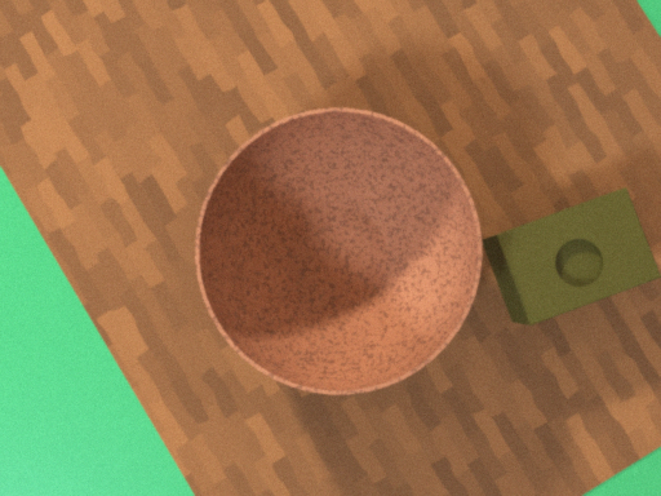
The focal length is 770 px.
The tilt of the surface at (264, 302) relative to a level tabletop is 49 degrees.
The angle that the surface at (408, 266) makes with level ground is 43 degrees.
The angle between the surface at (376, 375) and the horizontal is 78 degrees.
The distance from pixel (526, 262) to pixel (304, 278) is 12 cm.
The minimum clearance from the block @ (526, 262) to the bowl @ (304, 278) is 2 cm.
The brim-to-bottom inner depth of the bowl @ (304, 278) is 7 cm.
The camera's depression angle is 87 degrees.
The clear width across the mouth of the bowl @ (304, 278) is 13 cm.
